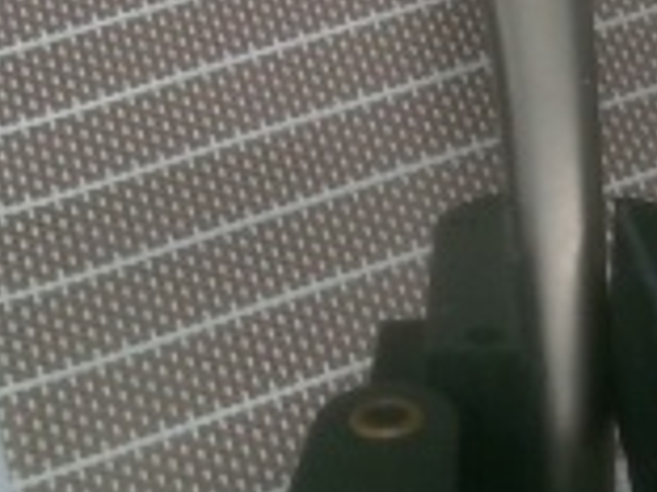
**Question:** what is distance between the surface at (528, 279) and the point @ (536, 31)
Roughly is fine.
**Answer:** approx. 0.03 m

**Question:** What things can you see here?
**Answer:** I can see a woven, striped surface, a long shiny metal object, and dark gripper parts, one with a brass-coloured ring.

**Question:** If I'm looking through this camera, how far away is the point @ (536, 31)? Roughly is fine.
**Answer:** approx. 0.10 m

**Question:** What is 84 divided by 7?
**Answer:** It's 12.

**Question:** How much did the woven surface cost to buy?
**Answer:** I can't tell its price from the photo.

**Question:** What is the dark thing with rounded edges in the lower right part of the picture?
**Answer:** It looks like part of the gripper that the camera is mounted on.

